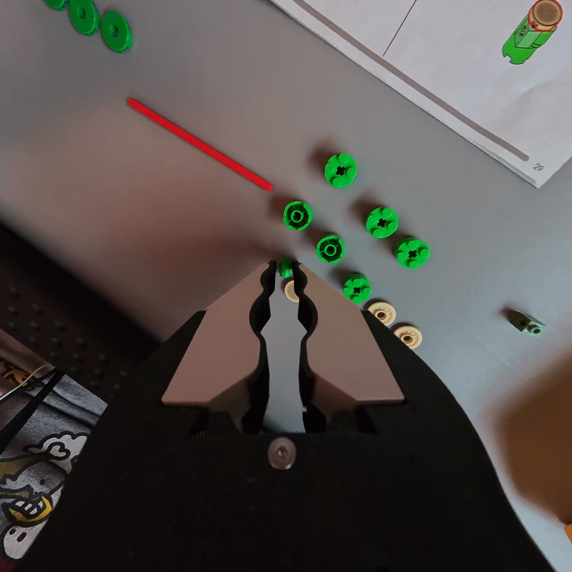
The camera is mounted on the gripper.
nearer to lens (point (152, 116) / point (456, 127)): point (456, 127)
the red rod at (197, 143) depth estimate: 13.8cm
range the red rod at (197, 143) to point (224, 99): 2.7cm
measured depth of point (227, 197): 15.0cm
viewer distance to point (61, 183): 17.2cm
